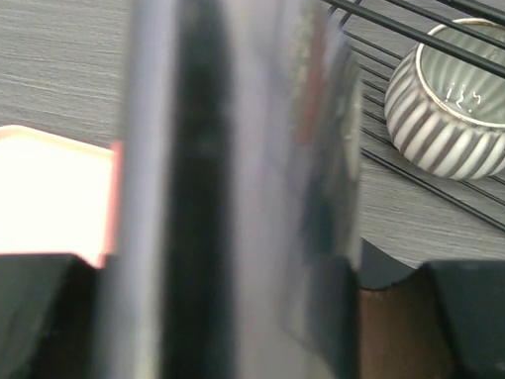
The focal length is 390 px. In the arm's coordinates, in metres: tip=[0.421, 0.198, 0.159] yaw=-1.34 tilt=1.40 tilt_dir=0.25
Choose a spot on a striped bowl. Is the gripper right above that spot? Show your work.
Striped bowl: pixel (462, 123)
Going straight down, the gripper lands at: (280, 283)
Gap right in the picture ≈ 0.106 m
Gap up in the picture ≈ 0.068 m
Picture right, in the arm's axes = (cos(yaw), sin(yaw)) = (cos(-1.34), sin(-1.34)) = (0.229, -0.973)
Picture up, in the arm's axes = (-sin(yaw), cos(yaw)) = (0.973, 0.229)
Move = gap right × picture right + gap up × picture up = 0.106 × (0.229, -0.973) + 0.068 × (0.973, 0.229) = (0.090, -0.088) m
New position = tip + move = (0.421, 0.198) + (0.090, -0.088) = (0.511, 0.110) m
Length of the move = √(0.090² + (-0.088)²) = 0.126 m
Lined up (within 0.02 m)? 0.126 ≥ 0.02, so no
